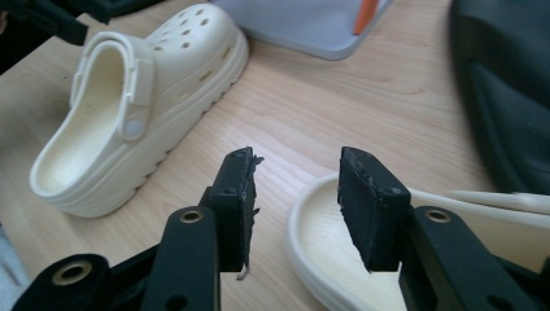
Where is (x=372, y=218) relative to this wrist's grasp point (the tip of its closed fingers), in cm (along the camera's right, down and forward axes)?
(1.9, 0.9, -3.3)

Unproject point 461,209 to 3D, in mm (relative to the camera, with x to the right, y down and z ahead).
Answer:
(99, 28, 147)

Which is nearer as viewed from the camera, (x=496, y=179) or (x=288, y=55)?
(x=496, y=179)

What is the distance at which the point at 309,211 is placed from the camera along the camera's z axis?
178 millimetres

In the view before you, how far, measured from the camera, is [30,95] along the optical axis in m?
0.417

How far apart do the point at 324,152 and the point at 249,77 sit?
0.135 metres

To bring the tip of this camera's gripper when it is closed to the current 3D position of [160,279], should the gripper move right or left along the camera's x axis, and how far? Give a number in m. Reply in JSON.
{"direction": "left", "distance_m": 0.030}

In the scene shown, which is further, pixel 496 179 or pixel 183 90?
pixel 183 90

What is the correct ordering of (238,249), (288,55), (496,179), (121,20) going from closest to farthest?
(238,249) → (496,179) → (288,55) → (121,20)

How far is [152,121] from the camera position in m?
0.260

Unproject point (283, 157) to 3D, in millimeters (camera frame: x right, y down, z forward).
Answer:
(9, 1, 258)

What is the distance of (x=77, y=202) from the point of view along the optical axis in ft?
0.784

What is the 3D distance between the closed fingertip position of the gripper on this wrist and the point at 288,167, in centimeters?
13.9

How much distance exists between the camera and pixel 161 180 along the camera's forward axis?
278mm

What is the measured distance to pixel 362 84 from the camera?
10.97 inches

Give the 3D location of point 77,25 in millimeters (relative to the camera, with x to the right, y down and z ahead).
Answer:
(-173, -115, 246)

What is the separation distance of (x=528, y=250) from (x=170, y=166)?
0.891 ft

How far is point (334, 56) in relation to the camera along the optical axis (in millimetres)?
299

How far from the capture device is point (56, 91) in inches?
15.96

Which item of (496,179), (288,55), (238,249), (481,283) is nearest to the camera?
(481,283)

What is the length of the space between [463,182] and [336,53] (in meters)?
0.172

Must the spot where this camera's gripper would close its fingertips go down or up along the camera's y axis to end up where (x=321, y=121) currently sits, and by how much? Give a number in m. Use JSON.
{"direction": "up", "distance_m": 0.042}

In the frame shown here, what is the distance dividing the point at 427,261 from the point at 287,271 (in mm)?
161

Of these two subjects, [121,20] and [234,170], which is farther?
[121,20]

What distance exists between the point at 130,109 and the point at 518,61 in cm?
29.7

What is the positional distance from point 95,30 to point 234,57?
0.320m

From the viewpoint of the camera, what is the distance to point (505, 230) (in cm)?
13.0
